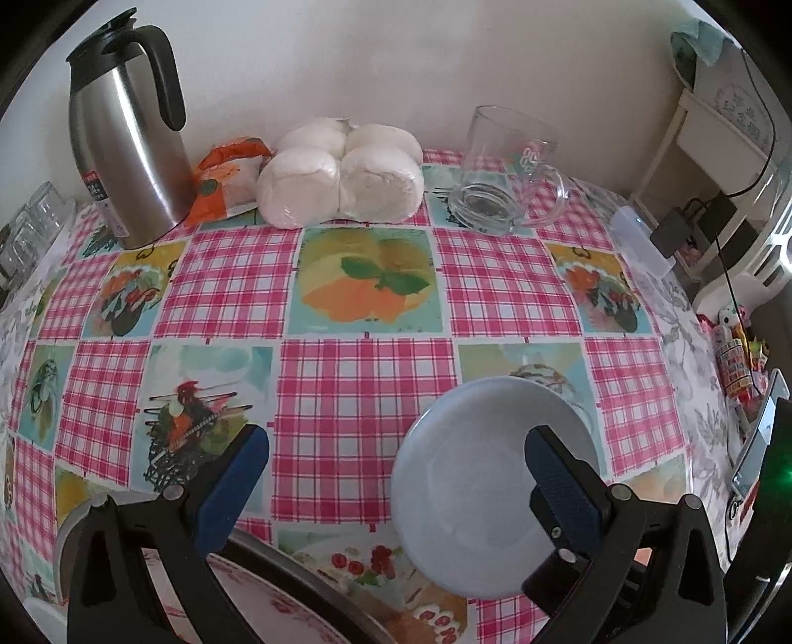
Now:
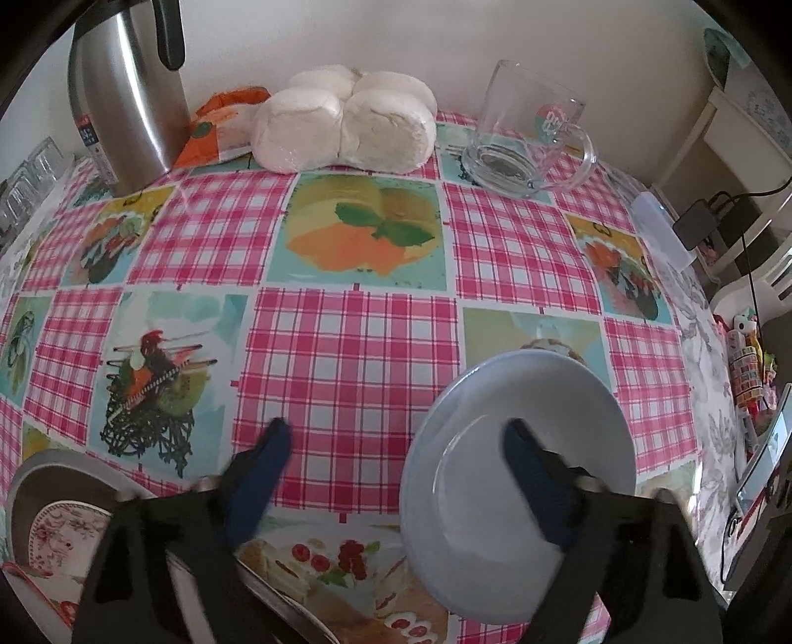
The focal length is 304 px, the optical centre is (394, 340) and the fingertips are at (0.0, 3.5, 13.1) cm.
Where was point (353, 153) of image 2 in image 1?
[351, 208]
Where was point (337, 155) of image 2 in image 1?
[337, 210]
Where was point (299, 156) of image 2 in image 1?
[303, 214]
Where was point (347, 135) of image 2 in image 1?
[344, 193]
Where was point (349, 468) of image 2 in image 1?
[374, 487]
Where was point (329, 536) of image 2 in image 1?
[362, 544]
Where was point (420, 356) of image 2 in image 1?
[425, 390]
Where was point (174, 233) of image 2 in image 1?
[194, 289]
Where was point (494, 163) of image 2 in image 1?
[477, 203]
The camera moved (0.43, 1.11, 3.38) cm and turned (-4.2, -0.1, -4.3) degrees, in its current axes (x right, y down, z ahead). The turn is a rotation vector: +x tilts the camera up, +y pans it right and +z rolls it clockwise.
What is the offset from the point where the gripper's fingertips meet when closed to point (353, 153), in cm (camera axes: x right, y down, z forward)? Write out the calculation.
In image 1: (351, 208)
Lens distortion: too large to triangulate
Estimated depth ≈ 20.7 cm
Right of the camera ≈ -3.2 cm
Down from the camera ≈ -14.8 cm
Offset = (right, down, depth) - fingertips = (-3.2, -14.8, 20.7) - (0.0, 3.5, 13.1) = (-3.2, -18.3, 7.6) cm
Between the fingers? no
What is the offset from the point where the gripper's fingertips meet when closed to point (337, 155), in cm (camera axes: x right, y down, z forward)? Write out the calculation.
In image 1: (337, 210)
Lens distortion: too large to triangulate
Estimated depth ≈ 20.8 cm
Right of the camera ≈ -4.6 cm
Down from the camera ≈ -14.8 cm
Offset = (right, down, depth) - fingertips = (-4.6, -14.8, 20.8) - (0.0, 3.5, 13.1) = (-4.6, -18.3, 7.7) cm
Between the fingers? no
